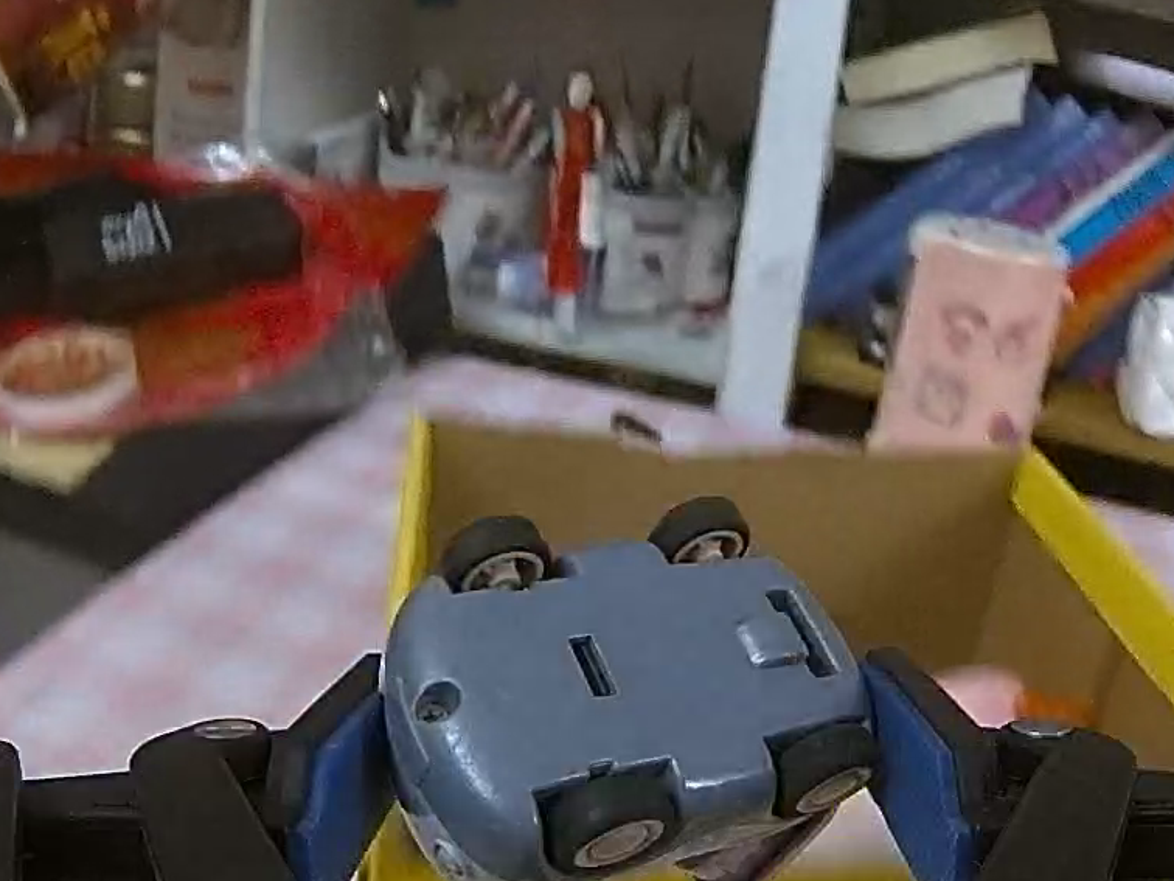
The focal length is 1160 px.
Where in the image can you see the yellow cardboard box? (x=1118, y=567)
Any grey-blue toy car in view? Yes.
